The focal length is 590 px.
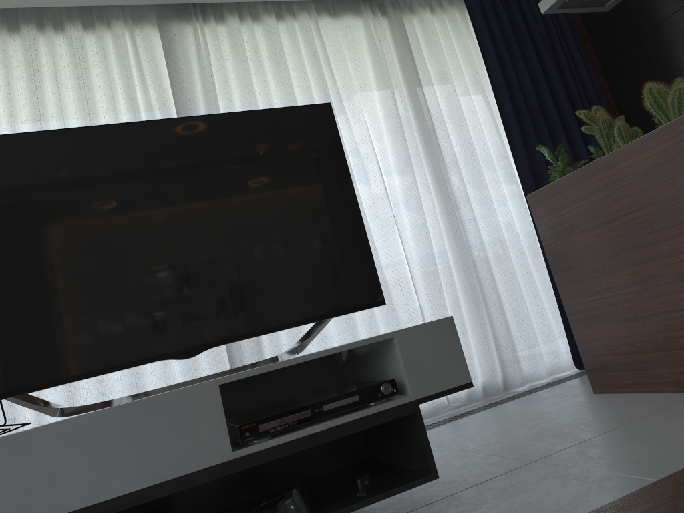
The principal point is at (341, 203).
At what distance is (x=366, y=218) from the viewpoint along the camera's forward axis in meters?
3.36

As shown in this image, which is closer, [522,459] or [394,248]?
[522,459]

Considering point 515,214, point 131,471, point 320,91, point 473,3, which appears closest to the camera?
point 131,471

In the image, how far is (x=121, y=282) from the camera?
162 centimetres

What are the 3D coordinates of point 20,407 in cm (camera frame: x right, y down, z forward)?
(-142, 90, 261)

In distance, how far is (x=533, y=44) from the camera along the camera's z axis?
4232mm

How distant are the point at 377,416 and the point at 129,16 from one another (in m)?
2.69

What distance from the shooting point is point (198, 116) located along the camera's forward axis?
6.03 ft

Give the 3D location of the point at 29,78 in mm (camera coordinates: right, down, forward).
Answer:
(-1599, -642, 3022)

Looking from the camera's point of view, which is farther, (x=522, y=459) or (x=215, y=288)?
(x=522, y=459)

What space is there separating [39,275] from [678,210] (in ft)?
6.97

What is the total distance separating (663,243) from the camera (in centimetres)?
224

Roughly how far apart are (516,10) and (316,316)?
3250 mm

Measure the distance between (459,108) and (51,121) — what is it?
94.1 inches

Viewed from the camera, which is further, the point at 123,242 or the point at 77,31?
the point at 77,31

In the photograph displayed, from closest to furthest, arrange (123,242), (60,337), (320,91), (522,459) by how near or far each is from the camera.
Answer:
1. (60,337)
2. (123,242)
3. (522,459)
4. (320,91)

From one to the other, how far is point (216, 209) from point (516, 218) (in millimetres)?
2509

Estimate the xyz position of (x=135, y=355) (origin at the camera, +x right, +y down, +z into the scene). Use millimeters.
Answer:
(-550, 405, 1575)

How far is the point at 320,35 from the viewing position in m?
3.64

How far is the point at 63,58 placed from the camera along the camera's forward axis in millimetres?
3181

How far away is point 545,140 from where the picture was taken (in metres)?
3.95

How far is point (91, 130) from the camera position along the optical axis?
5.64 ft

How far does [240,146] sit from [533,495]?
1.29 m
